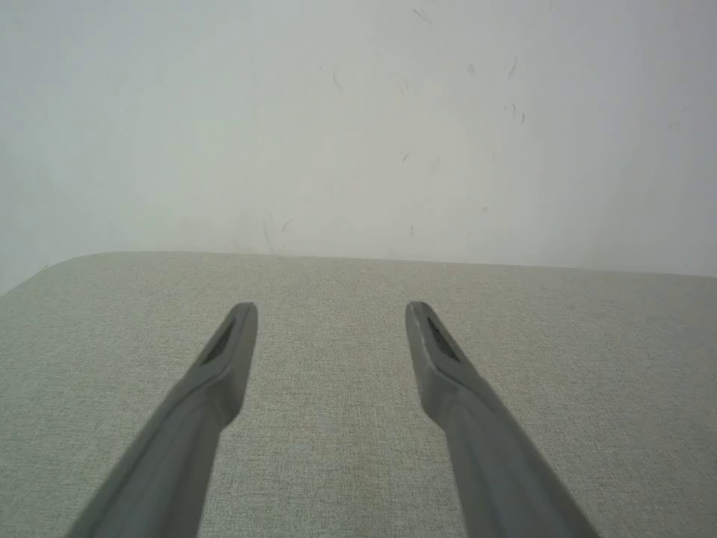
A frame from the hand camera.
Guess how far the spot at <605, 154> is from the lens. 60.6 cm
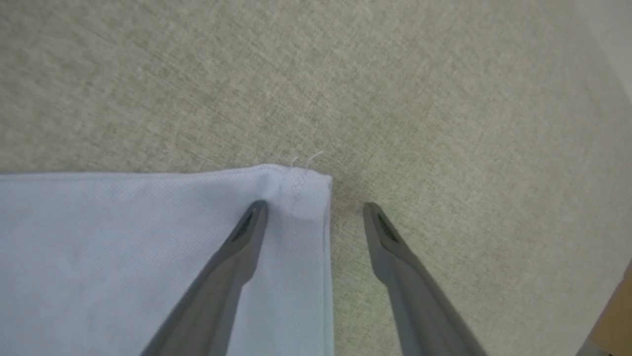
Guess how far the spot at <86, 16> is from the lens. 7.0 cm
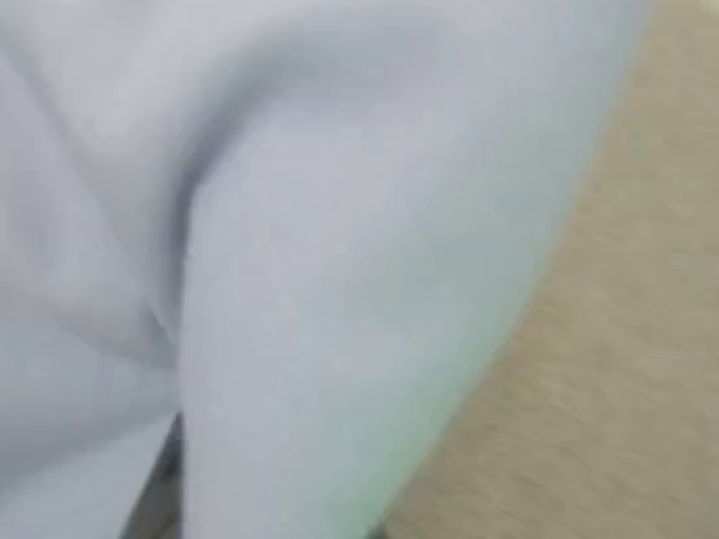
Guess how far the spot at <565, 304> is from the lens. 22.3 cm
